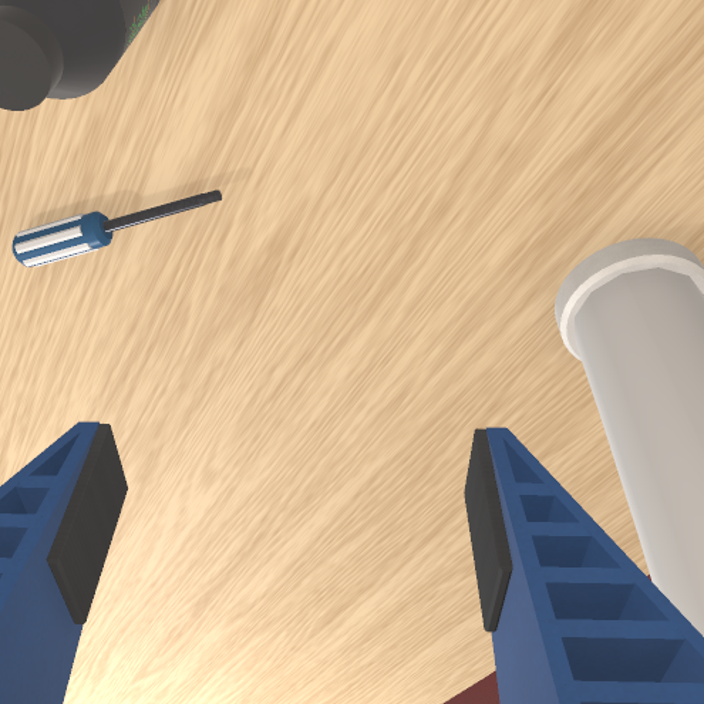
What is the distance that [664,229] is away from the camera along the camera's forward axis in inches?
16.15

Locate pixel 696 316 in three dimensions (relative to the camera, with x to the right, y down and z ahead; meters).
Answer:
(0.179, -0.019, 0.374)

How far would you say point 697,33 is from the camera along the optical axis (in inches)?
13.27

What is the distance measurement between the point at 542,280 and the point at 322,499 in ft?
0.86

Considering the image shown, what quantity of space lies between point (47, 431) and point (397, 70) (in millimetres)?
369

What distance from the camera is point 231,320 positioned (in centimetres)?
45.8

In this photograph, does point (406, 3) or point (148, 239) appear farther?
point (148, 239)

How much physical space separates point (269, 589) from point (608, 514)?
0.32 m

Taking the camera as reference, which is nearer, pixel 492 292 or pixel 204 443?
pixel 492 292

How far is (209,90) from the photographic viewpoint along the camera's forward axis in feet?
1.17

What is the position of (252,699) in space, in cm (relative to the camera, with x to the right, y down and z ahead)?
(-11.8, 40.9, 84.9)

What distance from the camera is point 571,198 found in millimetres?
397

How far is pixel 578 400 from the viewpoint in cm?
50.5

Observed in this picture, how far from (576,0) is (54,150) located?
27.4 centimetres

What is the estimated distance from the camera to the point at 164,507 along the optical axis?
59.5cm

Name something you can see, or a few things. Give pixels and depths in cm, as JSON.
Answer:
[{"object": "screwdriver", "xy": [90, 231], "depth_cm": 39.0}, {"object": "bottle", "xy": [56, 14], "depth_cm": 23.4}]

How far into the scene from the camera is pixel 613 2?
328 millimetres

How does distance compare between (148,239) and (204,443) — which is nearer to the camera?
(148,239)
